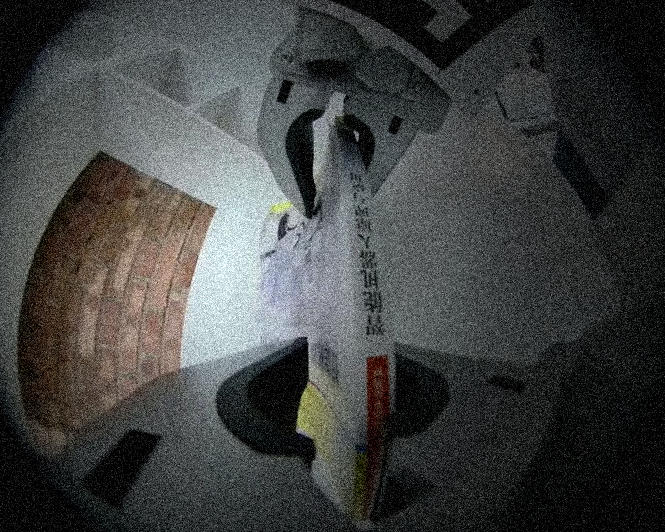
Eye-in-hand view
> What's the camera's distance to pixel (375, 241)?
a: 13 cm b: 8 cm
b
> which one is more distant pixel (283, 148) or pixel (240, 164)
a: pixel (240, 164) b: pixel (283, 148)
a
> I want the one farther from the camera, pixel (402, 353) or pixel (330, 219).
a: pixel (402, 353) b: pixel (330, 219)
b
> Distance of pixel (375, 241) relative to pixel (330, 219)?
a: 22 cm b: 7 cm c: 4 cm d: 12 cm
c
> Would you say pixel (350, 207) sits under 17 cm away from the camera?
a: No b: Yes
b
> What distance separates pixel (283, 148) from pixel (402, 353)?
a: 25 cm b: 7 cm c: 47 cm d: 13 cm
d
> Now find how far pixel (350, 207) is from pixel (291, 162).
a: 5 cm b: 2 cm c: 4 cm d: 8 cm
a
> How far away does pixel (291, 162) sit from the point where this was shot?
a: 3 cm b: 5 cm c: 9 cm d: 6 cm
c
